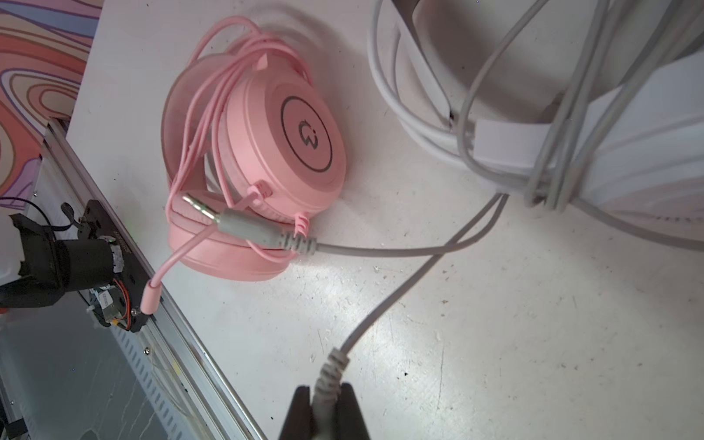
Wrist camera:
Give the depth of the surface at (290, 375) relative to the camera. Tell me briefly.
The surface at (290, 375) sits 27.3 cm from the camera.
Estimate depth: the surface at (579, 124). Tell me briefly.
The depth of the surface at (579, 124) is 12.9 cm.
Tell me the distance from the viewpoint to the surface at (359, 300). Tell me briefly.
Relative to the camera, the surface at (359, 300) sits at a depth of 24.8 cm.
